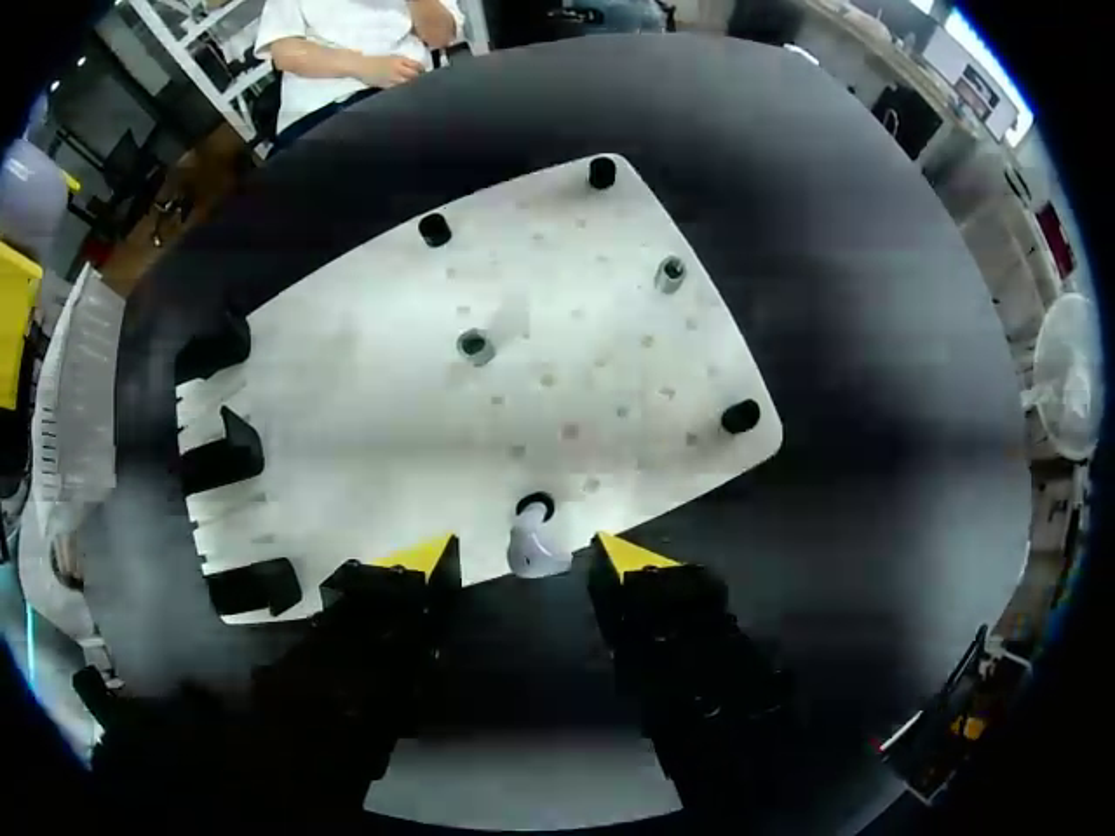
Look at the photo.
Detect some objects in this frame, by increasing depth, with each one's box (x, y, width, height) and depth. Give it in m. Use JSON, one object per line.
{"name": "white plastic part", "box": [507, 503, 66, 75], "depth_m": 0.091}
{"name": "white board", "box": [179, 157, 603, 463], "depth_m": 0.135}

